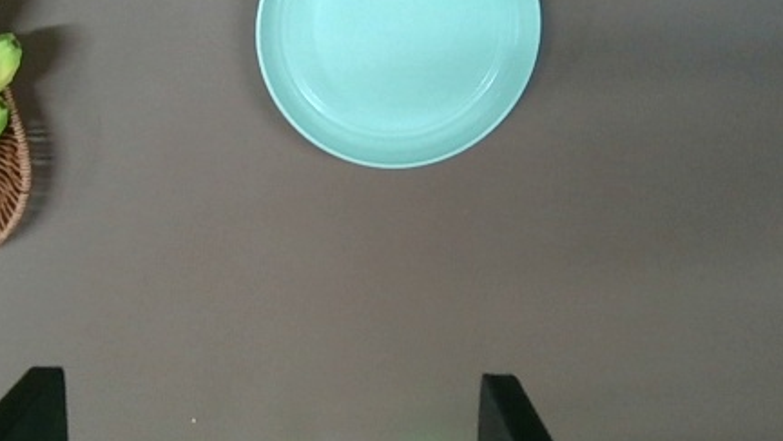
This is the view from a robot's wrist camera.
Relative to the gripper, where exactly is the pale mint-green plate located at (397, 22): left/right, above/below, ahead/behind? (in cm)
6.8 centimetres right, 12.2 centimetres up, 36.1 centimetres forward.
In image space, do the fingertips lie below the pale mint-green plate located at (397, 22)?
Yes.
